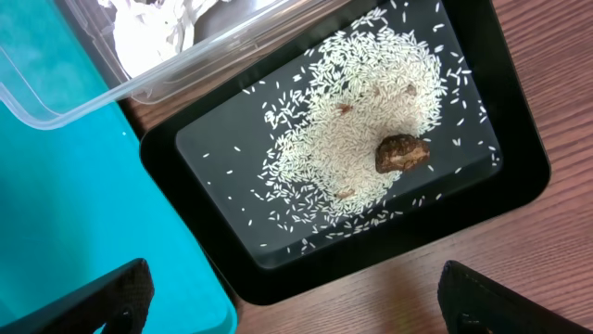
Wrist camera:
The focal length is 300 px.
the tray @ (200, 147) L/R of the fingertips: left
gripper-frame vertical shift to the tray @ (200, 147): down by 2.8cm
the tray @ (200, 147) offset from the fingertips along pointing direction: 18.5cm
